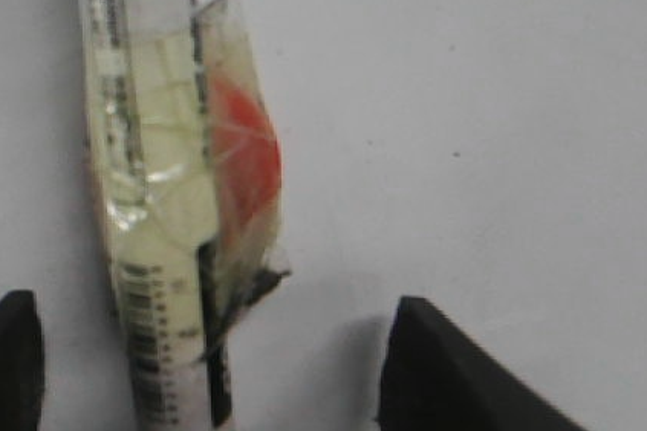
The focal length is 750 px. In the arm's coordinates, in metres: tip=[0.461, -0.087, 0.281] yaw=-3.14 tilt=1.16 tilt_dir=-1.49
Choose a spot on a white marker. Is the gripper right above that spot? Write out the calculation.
White marker: pixel (147, 149)
Going straight down, the gripper lands at: (213, 347)
Error right in the image ≈ -0.004 m
Error up in the image ≈ 0.008 m
Image right, in the arm's axes = (cos(yaw), sin(yaw)) = (cos(-3.14), sin(-3.14)) = (-1.000, -0.002)
Image up, in the arm's axes = (-sin(yaw), cos(yaw)) = (0.002, -1.000)
Move = error right · image right + error up · image up = -0.004 · (-1.000, -0.002) + 0.008 · (0.002, -1.000) = (0.004, -0.008) m
New position = tip + move = (0.461, -0.087) + (0.004, -0.008) = (0.465, -0.095) m
Distance to move = √(0.004² + (-0.008)²) = 0.009 m
Lined up (within 0.02 m)? 0.009 < 0.02, so yes
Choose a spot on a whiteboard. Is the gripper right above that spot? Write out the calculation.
Whiteboard: pixel (522, 103)
Going straight down, the gripper lands at: (213, 347)
Error right in the image ≈ 0.053 m
Error up in the image ≈ 0.034 m
Image right, in the arm's axes = (cos(yaw), sin(yaw)) = (cos(-3.14), sin(-3.14)) = (-1.000, -0.002)
Image up, in the arm's axes = (-sin(yaw), cos(yaw)) = (0.002, -1.000)
Move = error right · image right + error up · image up = 0.053 · (-1.000, -0.002) + 0.034 · (0.002, -1.000) = (-0.053, -0.034) m
New position = tip + move = (0.461, -0.087) + (-0.053, -0.034) = (0.408, -0.121) m
Distance to move = √((-0.053)² + (-0.034)²) = 0.063 m
Lined up (within 0.02 m)? 0.063 ≥ 0.02, so no
